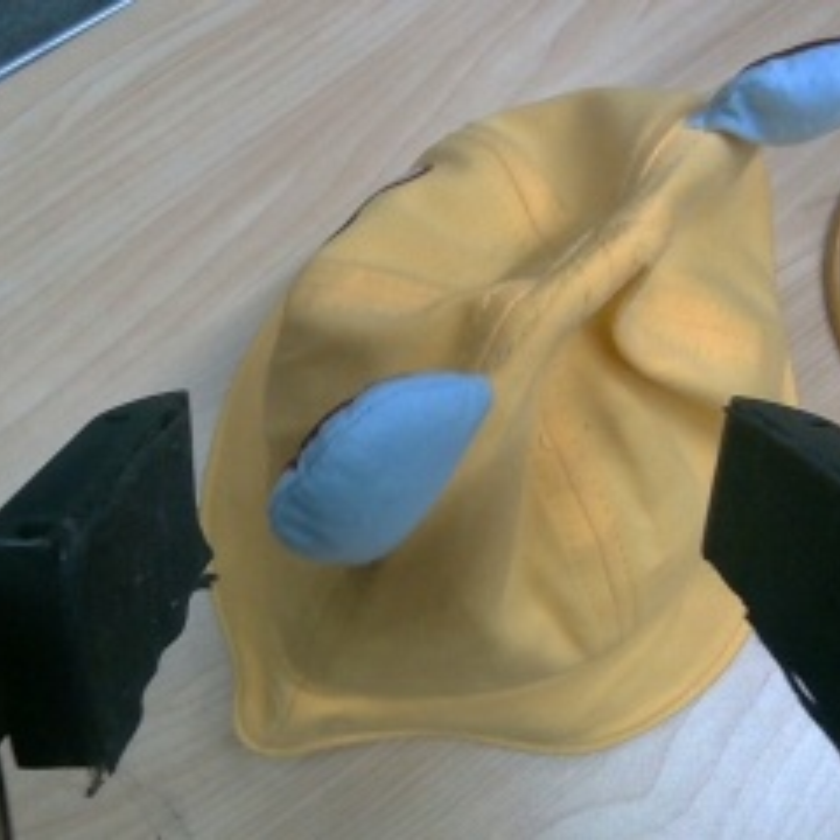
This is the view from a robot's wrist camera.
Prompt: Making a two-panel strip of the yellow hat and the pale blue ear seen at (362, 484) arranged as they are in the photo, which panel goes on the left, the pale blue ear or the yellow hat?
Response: the pale blue ear

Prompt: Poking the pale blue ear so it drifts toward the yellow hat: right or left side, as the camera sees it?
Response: left

